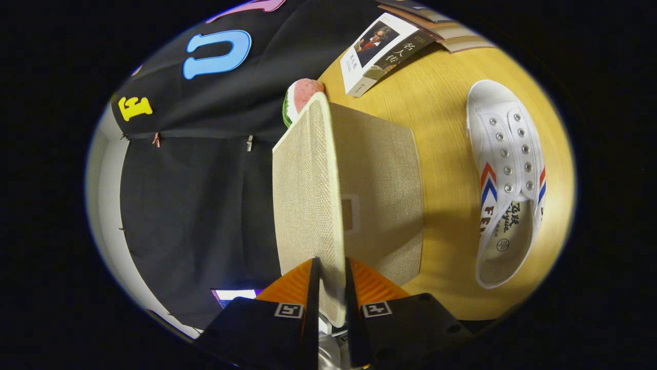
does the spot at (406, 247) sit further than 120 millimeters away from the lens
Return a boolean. True
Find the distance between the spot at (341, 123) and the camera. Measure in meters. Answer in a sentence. From the lens, the spot at (341, 123) is about 0.157 meters away.
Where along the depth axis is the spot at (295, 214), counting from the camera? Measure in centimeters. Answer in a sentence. Seen from the camera, the spot at (295, 214) lies at a depth of 19.3 centimeters.
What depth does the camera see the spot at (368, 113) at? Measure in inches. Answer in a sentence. Measured from the camera, the spot at (368, 113) is 13.4 inches away.
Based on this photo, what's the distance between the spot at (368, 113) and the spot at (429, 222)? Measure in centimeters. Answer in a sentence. The segment joining the spot at (368, 113) and the spot at (429, 222) has a length of 29.2 centimeters.
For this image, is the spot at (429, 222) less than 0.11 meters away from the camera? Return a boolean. False
